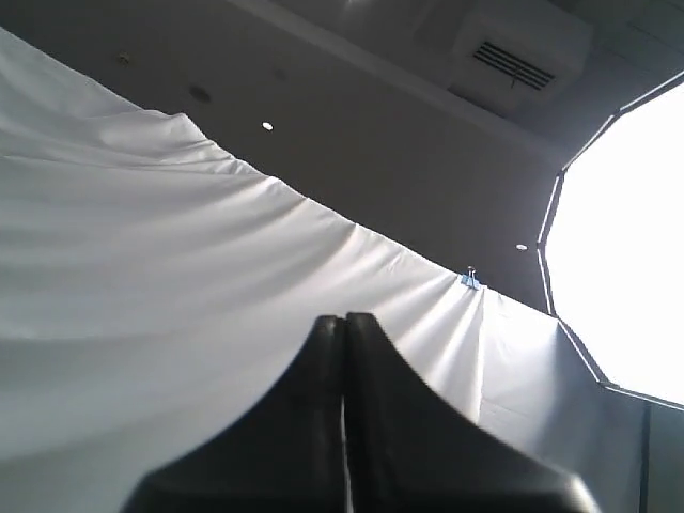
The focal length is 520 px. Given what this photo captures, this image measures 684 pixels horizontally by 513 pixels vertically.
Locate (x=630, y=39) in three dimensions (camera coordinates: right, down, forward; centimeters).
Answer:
(150.1, -100.5, 275.5)

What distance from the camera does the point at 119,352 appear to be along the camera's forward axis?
105.5 cm

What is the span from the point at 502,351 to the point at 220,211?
2.547ft

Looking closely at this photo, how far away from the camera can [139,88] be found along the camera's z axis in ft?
10.754

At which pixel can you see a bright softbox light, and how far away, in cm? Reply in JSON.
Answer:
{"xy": [625, 246], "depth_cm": 141.7}

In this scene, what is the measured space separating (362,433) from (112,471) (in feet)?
3.633

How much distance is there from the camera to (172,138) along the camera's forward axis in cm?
125.0

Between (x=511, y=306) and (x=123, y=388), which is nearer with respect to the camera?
(x=123, y=388)

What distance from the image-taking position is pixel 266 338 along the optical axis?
114.1 centimetres

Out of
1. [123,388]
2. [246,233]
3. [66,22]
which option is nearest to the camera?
[123,388]

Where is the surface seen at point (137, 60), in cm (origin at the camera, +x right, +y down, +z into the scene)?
(-123.8, -105.4, 324.2)

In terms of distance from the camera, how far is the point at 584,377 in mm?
1338

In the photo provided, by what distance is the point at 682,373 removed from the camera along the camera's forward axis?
1.119 meters

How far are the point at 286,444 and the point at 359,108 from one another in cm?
341.2

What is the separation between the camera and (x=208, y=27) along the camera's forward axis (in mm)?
3215

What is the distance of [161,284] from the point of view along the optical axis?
43.54 inches

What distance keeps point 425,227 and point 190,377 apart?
101.67 inches

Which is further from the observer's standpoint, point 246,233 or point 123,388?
point 246,233
